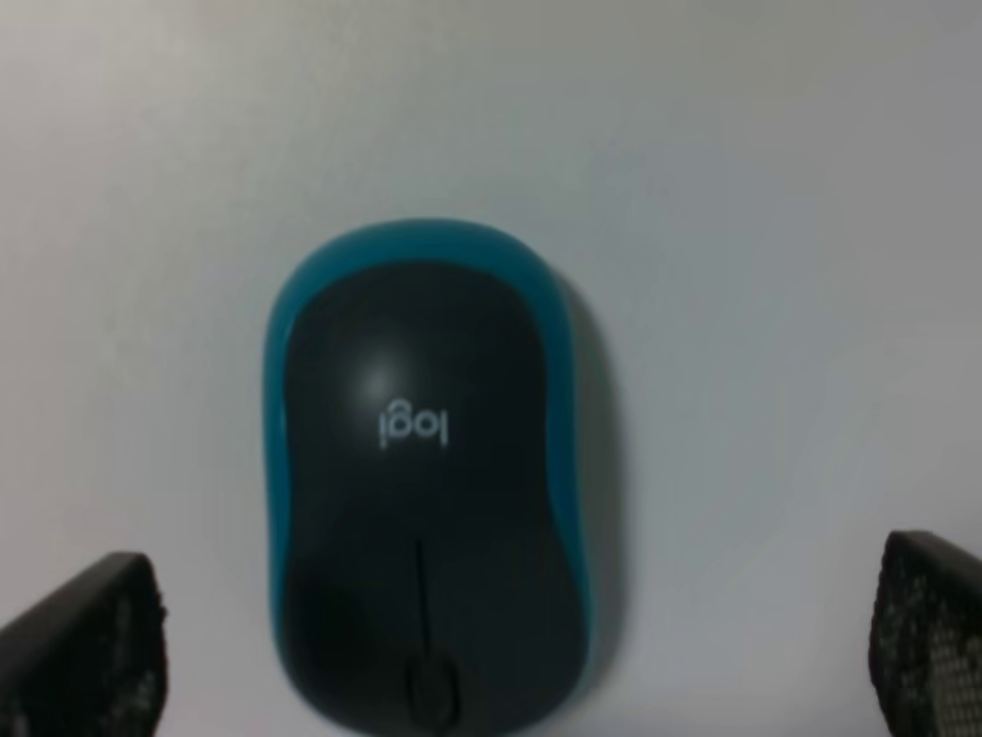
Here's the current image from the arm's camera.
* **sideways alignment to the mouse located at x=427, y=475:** 12 millimeters left
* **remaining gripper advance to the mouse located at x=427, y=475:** 25 millimeters
